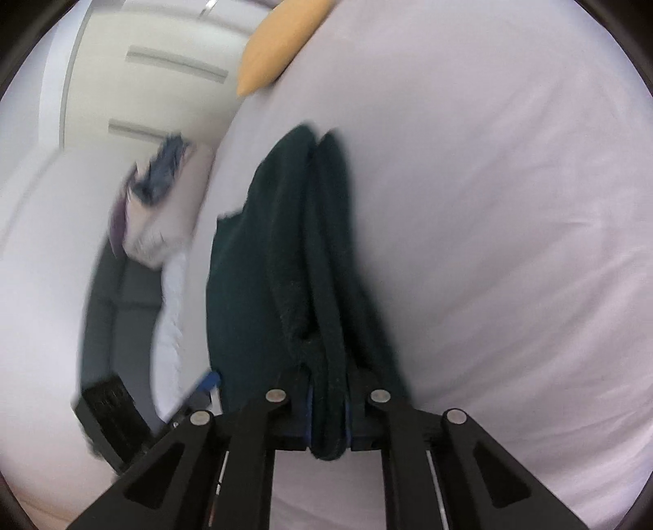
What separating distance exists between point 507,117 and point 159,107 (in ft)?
8.119

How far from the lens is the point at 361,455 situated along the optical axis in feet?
0.414

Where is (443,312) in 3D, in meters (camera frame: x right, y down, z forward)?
(0.057, 0.016, 0.111)

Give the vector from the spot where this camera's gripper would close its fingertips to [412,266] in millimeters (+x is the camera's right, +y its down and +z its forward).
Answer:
(46, -44, 0)

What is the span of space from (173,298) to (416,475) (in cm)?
135.9

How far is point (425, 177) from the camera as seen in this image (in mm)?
128

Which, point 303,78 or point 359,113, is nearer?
point 359,113

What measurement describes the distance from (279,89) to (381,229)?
53.3 cm

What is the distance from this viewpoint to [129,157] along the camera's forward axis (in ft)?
5.431

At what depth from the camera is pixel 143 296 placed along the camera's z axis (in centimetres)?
128.3

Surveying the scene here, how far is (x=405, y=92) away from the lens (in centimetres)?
14.5

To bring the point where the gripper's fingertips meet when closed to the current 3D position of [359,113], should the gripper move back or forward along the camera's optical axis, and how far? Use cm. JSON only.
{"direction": "forward", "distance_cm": 5.8}

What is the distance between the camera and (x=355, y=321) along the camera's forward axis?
132mm

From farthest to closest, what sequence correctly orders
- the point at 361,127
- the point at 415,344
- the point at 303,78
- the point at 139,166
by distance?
the point at 139,166 > the point at 303,78 > the point at 361,127 > the point at 415,344

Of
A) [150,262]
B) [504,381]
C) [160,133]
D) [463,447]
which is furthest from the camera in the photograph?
[160,133]

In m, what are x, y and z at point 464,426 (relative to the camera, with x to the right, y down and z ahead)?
(0.045, 0.048, 0.062)

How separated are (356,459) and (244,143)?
710mm

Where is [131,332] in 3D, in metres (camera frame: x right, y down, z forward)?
(-1.186, 0.318, 1.156)

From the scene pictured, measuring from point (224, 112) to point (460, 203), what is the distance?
7.767 ft

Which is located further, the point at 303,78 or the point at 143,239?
the point at 143,239

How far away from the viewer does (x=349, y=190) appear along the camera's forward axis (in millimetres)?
182

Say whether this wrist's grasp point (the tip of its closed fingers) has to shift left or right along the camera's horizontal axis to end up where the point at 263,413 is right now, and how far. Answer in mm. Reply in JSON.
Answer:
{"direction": "left", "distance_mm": 22}

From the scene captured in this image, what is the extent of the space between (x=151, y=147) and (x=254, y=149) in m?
2.171

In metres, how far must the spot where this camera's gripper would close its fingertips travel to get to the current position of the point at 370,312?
0.035

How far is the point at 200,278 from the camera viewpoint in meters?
0.699

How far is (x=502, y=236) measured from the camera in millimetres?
91

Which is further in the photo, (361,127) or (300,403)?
(361,127)
